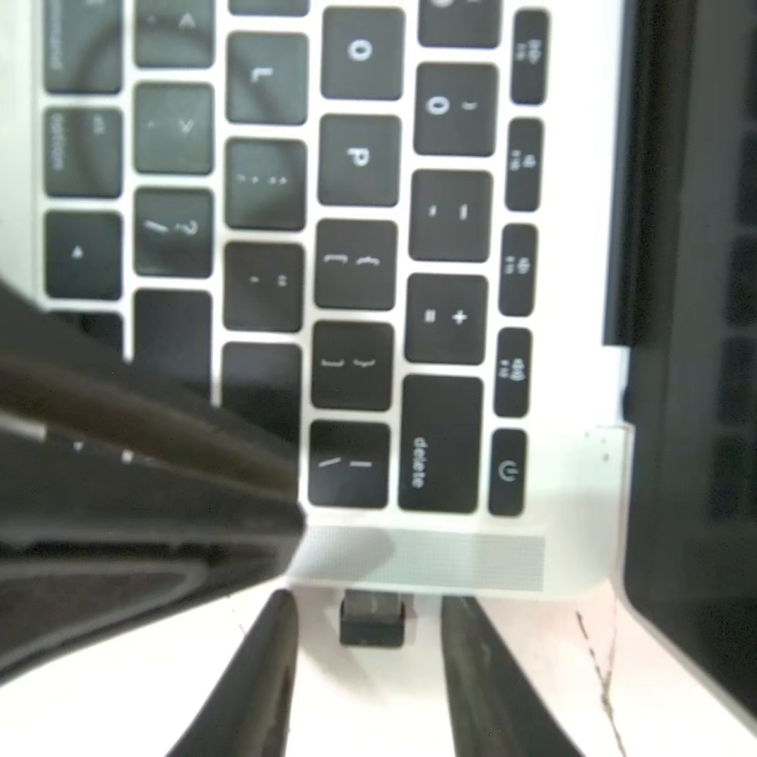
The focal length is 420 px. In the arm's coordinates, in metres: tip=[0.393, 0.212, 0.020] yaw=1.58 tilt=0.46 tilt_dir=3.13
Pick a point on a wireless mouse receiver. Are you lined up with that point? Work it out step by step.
Wireless mouse receiver: at (372, 619)
Where the gripper would land: (368, 612)
Error right in the image ≈ 0.001 m
Error up in the image ≈ 0.000 m
Image right, in the arm's axes = (cos(yaw), sin(yaw)) = (cos(1.58), sin(1.58)) = (-0.009, 1.000)
Image up, in the arm's axes = (-sin(yaw), cos(yaw)) = (-1.000, -0.009)
Move = error right × image right + error up × image up = 0.001 × (-0.009, 1.000) + 0.000 × (-1.000, -0.009) = (0.000, 0.001) m
New position = tip + move = (0.393, 0.212) + (0.000, 0.001) = (0.393, 0.213) m
Length of the move = √(0.000² + 0.001²) = 0.001 m
Lined up (within 0.02 m)? 0.001 < 0.02, so yes
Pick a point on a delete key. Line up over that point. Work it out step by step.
Delete key: at (441, 445)
Where the gripper would land: (368, 612)
Error right in the image ≈ 0.014 m
Error up in the image ≈ 0.037 m
Image right, in the arm's axes = (cos(yaw), sin(yaw)) = (cos(1.58), sin(1.58)) = (-0.009, 1.000)
Image up, in the arm's axes = (-sin(yaw), cos(yaw)) = (-1.000, -0.009)
Move = error right × image right + error up × image up = 0.014 × (-0.009, 1.000) + 0.037 × (-1.000, -0.009) = (-0.037, 0.014) m
New position = tip + move = (0.393, 0.212) + (-0.037, 0.014) = (0.356, 0.226) m
Length of the move = √((-0.037)² + 0.014²) = 0.040 m
Lined up already (within 0.02 m)? 0.040 ≥ 0.02, so no
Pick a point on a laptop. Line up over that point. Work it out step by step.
Laptop: at (578, 499)
Where the gripper would land: (368, 612)
Error right in the image ≈ 0.043 m
Error up in the image ≈ 0.027 m
Image right, in the arm's axes = (cos(yaw), sin(yaw)) = (cos(1.58), sin(1.58)) = (-0.009, 1.000)
Image up, in the arm's axes = (-sin(yaw), cos(yaw)) = (-1.000, -0.009)
Move = error right × image right + error up × image up = 0.043 × (-0.009, 1.000) + 0.027 × (-1.000, -0.009) = (-0.027, 0.043) m
New position = tip + move = (0.393, 0.212) + (-0.027, 0.043) = (0.366, 0.255) m
Length of the move = √((-0.027)² + 0.043²) = 0.051 m
Lined up already (within 0.02 m)? 0.051 ≥ 0.02, so no
